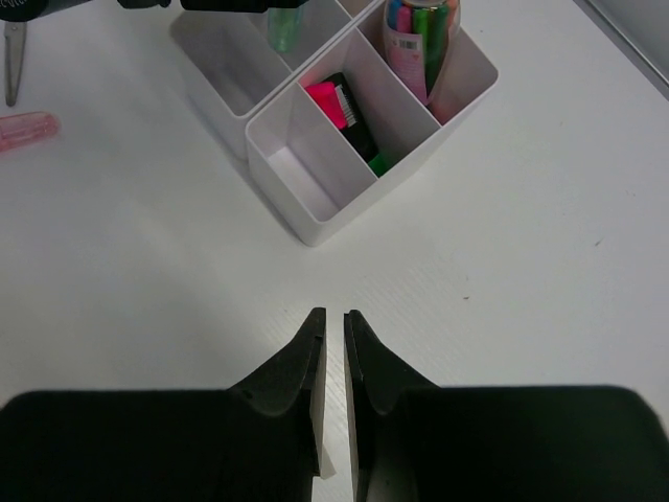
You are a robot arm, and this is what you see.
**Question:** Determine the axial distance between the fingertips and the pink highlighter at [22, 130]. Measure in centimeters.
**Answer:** Around 21.5 centimeters to go.

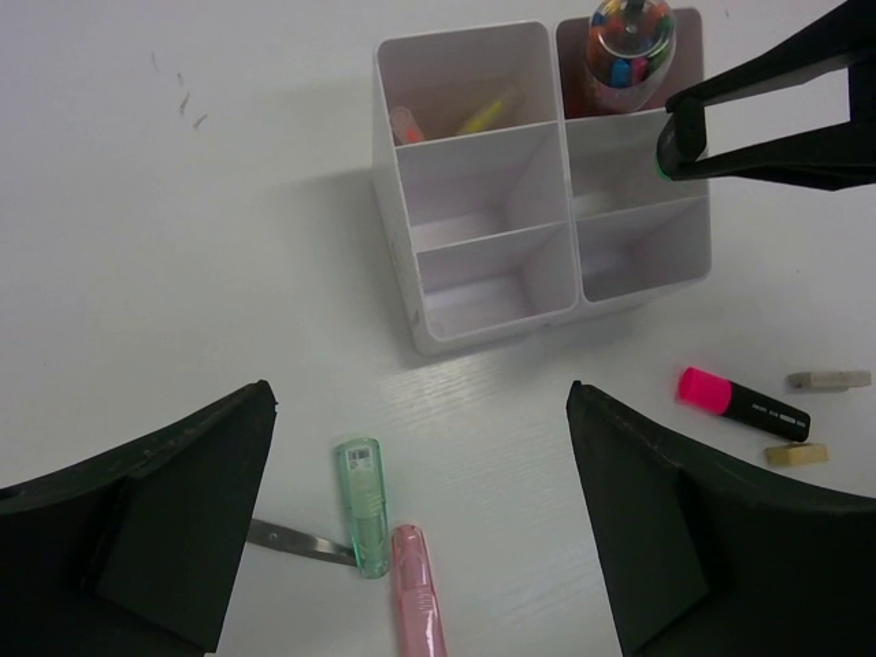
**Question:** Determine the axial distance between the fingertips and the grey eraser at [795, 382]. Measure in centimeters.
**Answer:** Around 15.0 centimeters to go.

